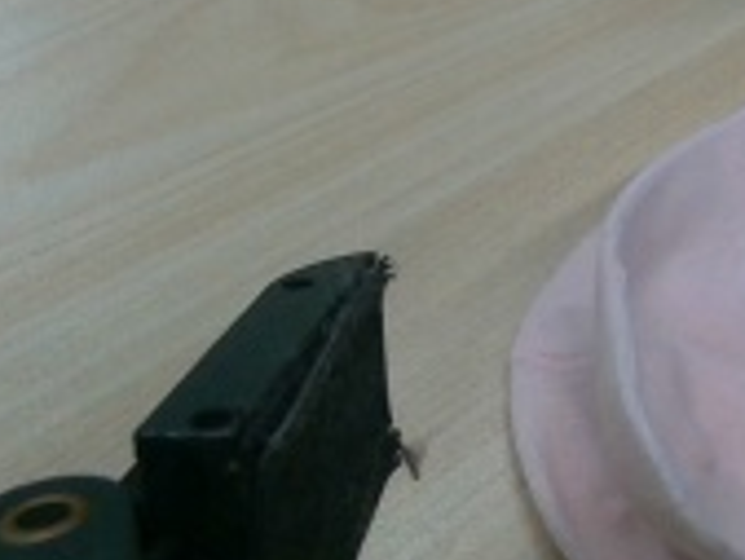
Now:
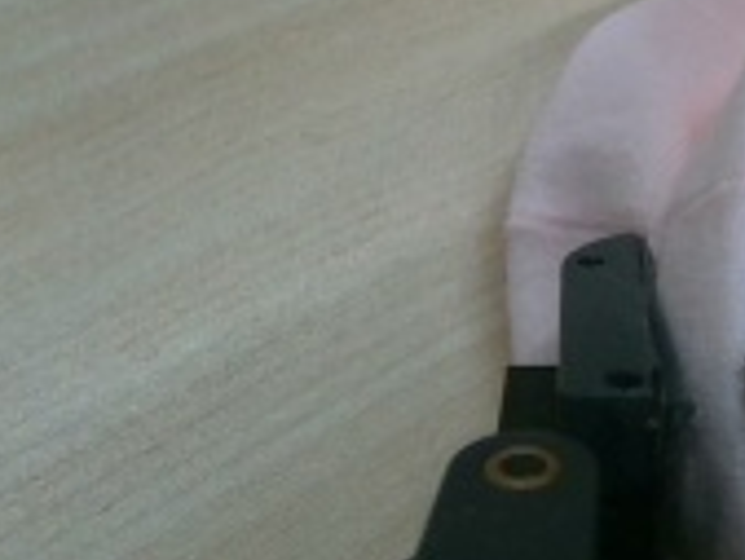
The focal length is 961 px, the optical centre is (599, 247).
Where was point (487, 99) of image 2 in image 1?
hidden
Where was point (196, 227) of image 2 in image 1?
hidden
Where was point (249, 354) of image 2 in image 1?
out of view
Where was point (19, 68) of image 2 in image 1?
out of view
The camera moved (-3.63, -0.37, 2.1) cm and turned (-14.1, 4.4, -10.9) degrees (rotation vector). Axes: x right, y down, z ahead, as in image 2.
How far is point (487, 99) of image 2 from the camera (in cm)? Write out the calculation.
Match in image 1: hidden, so can't triangulate
Depth by eye ≈ 13.2 cm
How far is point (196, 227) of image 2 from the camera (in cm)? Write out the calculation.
Match in image 1: hidden, so can't triangulate
Depth by eye ≈ 11.5 cm
